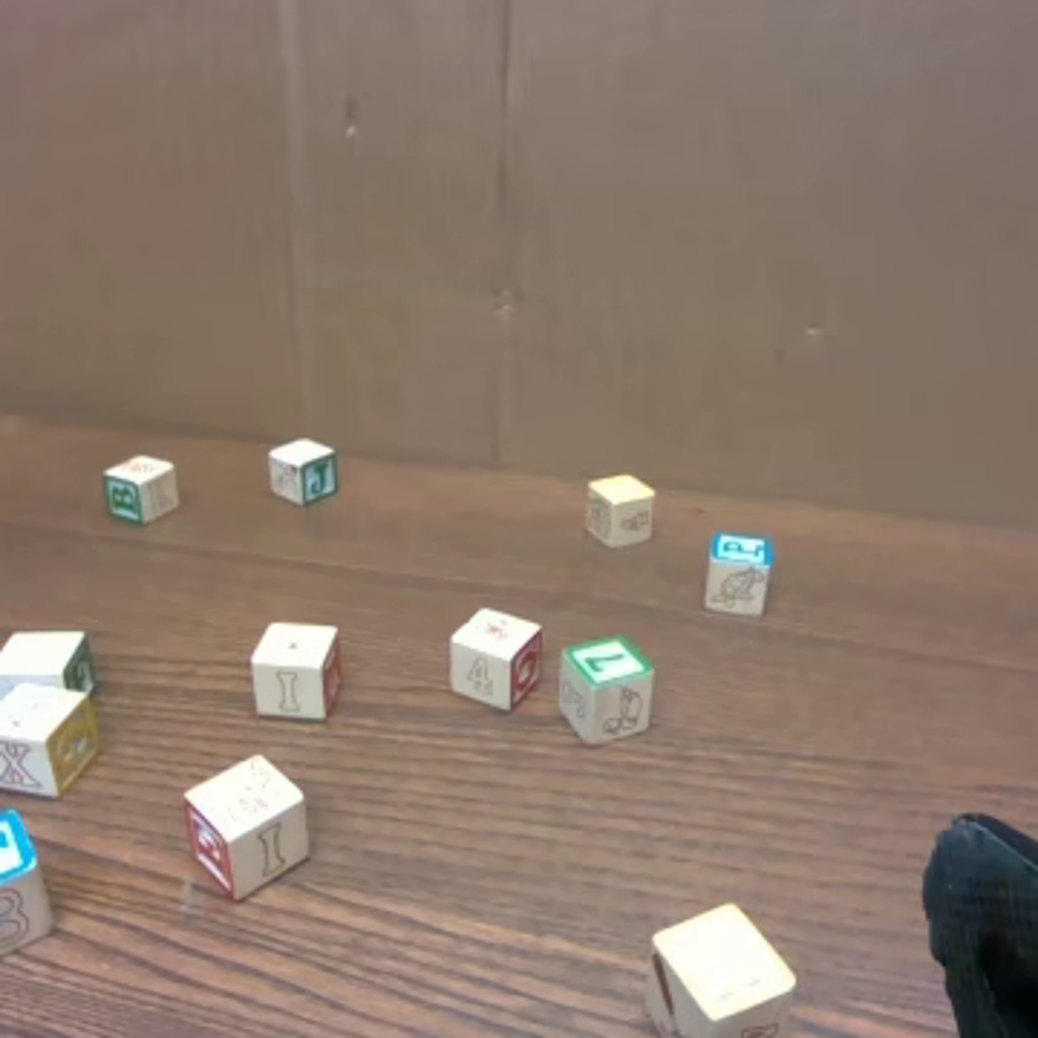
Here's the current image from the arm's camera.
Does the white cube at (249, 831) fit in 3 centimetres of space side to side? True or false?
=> false
